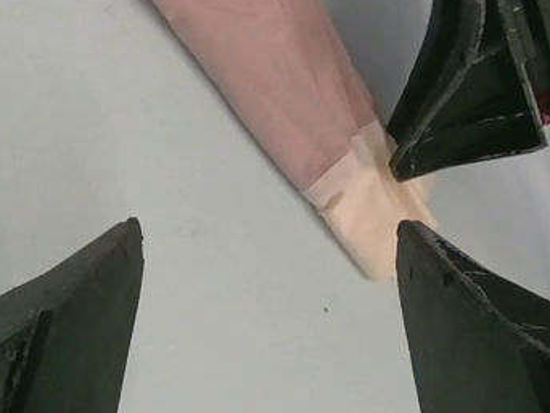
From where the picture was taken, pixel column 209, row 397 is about 28.7 cm away.
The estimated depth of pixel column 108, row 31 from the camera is 28.1 cm.
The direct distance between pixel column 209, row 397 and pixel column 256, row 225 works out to 8.3 cm.
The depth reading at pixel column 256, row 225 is 31.4 cm.
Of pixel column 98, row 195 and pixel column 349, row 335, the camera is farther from pixel column 349, row 335.
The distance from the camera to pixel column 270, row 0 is 34.1 cm.
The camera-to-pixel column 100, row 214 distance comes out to 26.8 cm.
